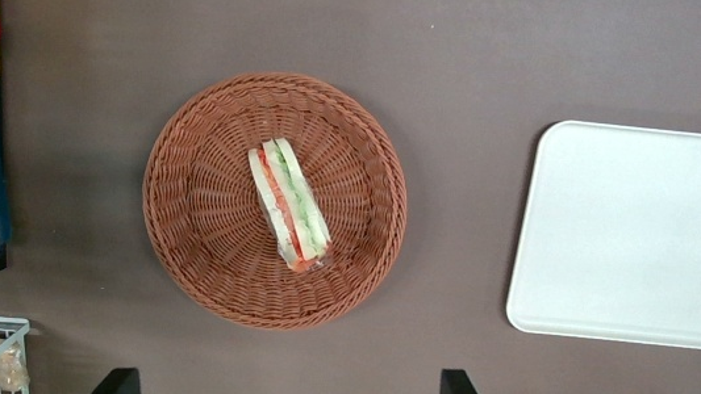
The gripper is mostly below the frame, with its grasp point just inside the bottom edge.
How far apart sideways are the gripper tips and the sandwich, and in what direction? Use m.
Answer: Left 0.03 metres
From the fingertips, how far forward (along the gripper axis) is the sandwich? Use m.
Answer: About 0.37 metres
